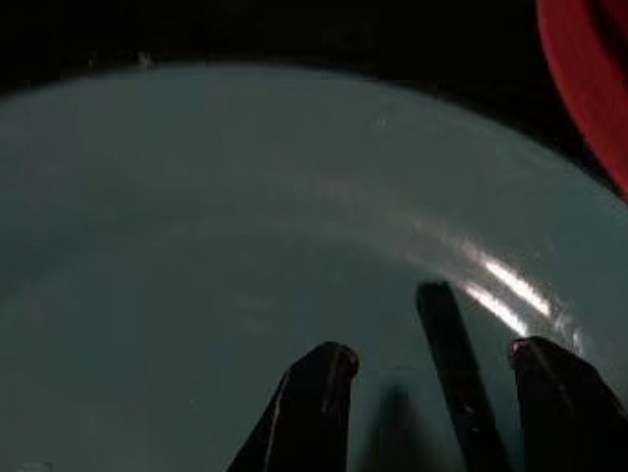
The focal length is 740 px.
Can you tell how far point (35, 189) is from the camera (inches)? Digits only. 6.2
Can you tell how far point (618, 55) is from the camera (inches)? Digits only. 7.4
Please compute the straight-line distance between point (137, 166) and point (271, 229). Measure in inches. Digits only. 1.2
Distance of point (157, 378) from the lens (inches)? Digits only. 5.6
